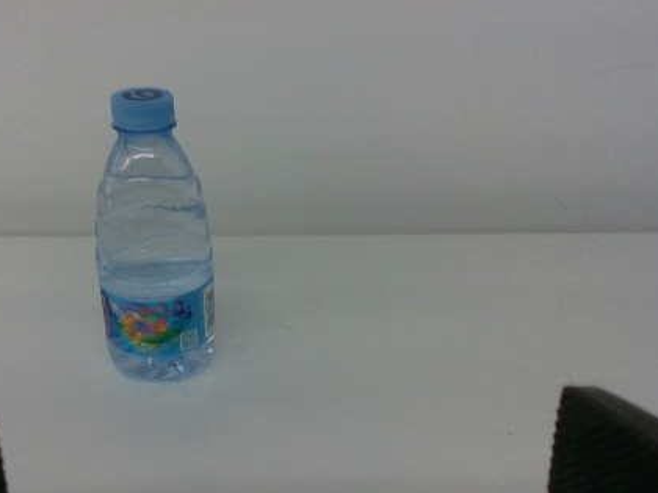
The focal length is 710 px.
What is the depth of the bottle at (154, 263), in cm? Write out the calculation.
True size: about 16.0 cm
Edge pixels: (147, 87), (159, 381)
Size in pixels = sqrt((159 - 147)^2 + (381 - 87)^2) = 294 px
Depth = focal length * true size / size in pixels = 710 * 16.0 / 294 = 38.6 cm
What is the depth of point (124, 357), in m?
0.39
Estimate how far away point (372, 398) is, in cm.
42.0
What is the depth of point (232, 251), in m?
0.58
